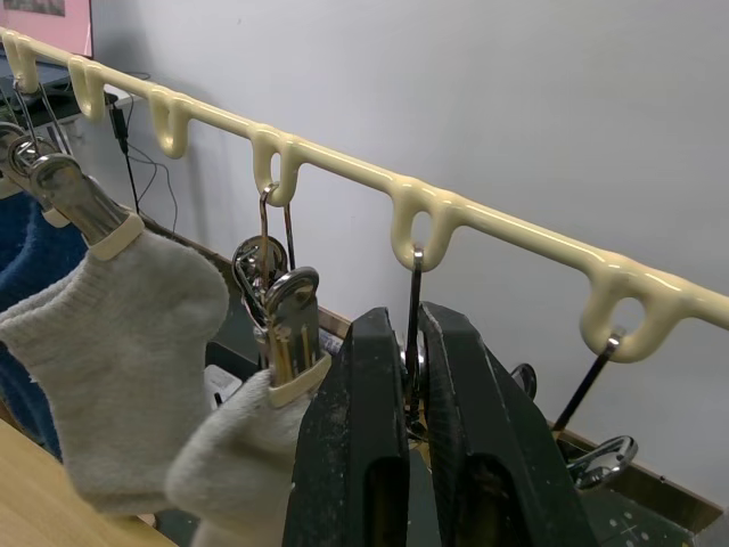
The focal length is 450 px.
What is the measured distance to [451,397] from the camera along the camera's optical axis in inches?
2.77

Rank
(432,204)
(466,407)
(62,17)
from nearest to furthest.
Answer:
(466,407)
(432,204)
(62,17)

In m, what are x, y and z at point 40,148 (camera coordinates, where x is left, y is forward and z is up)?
(0.125, 0.170, 0.048)

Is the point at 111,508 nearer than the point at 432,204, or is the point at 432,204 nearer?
the point at 432,204

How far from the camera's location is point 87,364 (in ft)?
0.607

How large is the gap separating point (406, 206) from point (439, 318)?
0.165ft

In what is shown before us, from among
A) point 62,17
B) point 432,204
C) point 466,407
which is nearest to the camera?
point 466,407

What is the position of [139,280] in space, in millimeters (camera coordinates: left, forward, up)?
(93, 182, -4)

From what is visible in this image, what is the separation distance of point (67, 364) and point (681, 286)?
216 millimetres

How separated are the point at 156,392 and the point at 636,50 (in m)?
0.682

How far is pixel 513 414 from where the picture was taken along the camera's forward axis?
0.220 ft

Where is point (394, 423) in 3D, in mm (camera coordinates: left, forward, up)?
(-5, 65, -22)

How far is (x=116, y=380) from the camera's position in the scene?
192mm

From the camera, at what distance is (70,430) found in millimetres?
193

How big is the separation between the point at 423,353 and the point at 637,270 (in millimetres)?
61

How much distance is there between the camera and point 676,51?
1.804 ft

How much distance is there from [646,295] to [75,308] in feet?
0.643

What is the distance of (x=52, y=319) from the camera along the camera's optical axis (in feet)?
0.560

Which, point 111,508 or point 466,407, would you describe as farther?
point 111,508

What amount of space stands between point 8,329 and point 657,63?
720mm

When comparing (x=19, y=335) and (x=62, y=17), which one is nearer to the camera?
(x=19, y=335)

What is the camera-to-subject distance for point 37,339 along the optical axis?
170mm

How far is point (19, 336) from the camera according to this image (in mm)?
167
